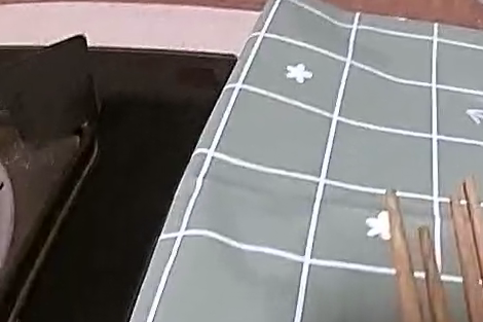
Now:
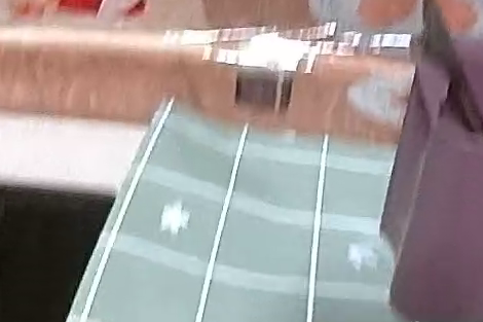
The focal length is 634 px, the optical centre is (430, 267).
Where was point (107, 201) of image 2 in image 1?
[227, 61]
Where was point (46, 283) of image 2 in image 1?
[169, 126]
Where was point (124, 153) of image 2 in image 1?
[242, 27]
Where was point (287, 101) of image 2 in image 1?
out of view
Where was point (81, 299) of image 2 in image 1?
[209, 134]
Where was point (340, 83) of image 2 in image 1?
out of view
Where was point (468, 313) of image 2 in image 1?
out of view
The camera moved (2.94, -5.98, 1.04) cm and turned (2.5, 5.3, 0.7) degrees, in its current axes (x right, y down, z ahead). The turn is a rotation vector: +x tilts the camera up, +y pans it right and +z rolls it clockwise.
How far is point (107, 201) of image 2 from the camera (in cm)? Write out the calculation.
Match in image 1: (227, 61)
Lens distortion: too large to triangulate
Depth: about 29.7 cm
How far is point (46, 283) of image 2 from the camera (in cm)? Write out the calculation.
Match in image 1: (169, 126)
Lens distortion: too large to triangulate
Depth: about 25.3 cm
